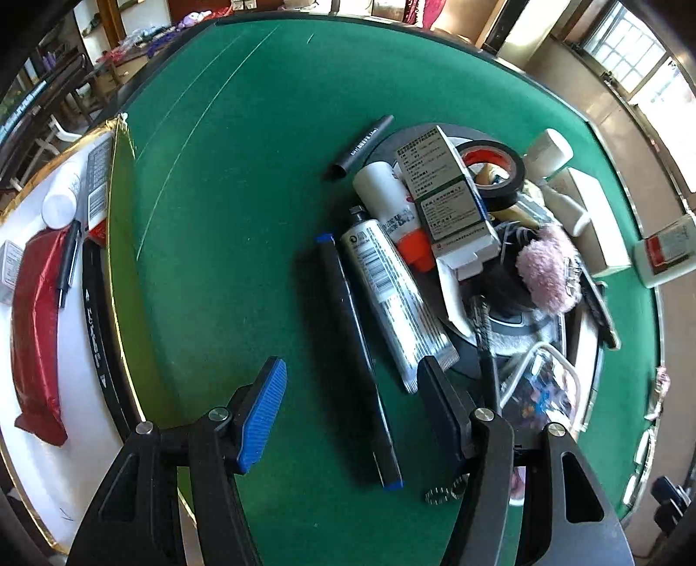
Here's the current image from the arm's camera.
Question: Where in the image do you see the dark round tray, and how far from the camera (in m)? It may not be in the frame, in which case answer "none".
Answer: (x=470, y=348), 0.136 m

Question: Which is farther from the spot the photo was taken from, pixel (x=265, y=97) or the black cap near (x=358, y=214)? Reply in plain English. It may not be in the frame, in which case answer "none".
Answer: From the camera's viewpoint, the farther of pixel (x=265, y=97) and the black cap near (x=358, y=214) is pixel (x=265, y=97).

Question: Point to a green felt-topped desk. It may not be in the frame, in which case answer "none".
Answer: (x=243, y=183)

